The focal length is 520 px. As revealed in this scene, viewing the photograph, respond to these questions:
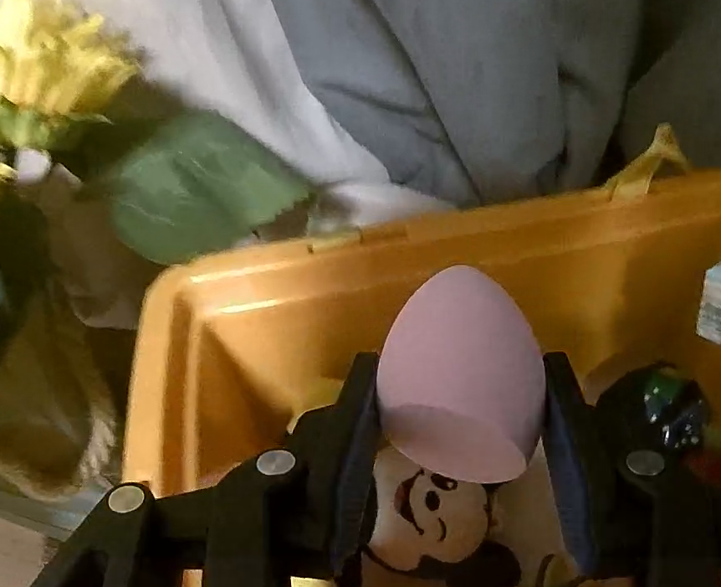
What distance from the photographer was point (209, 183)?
0.212 metres

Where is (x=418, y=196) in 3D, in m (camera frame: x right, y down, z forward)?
(0.041, -0.069, 0.363)

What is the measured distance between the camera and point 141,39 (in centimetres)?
21.0

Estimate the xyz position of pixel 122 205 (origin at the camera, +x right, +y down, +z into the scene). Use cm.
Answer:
(-9.8, -3.2, 19.2)

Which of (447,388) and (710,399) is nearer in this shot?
(447,388)

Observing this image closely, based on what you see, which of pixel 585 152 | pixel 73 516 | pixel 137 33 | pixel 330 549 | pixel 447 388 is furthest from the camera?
pixel 585 152

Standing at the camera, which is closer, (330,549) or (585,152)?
(330,549)

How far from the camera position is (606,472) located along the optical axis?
7.3cm

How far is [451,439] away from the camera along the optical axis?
102 millimetres

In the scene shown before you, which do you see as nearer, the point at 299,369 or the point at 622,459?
the point at 622,459

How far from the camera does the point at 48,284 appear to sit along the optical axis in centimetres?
18.6

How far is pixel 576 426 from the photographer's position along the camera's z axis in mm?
86

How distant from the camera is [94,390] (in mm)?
213

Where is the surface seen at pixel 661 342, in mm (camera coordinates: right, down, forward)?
(176, 33, 267)

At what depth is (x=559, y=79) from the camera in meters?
0.247

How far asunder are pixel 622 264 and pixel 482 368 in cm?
15.6

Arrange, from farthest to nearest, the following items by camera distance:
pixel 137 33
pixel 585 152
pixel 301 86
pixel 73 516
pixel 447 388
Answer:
pixel 301 86 → pixel 585 152 → pixel 73 516 → pixel 137 33 → pixel 447 388

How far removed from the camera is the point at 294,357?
226mm

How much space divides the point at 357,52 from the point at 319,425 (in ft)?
0.836

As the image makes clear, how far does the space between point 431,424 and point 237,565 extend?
0.172 ft

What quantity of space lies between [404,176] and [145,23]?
21.6 centimetres

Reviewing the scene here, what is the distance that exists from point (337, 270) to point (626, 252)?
0.132 m

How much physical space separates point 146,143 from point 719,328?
23.2 cm
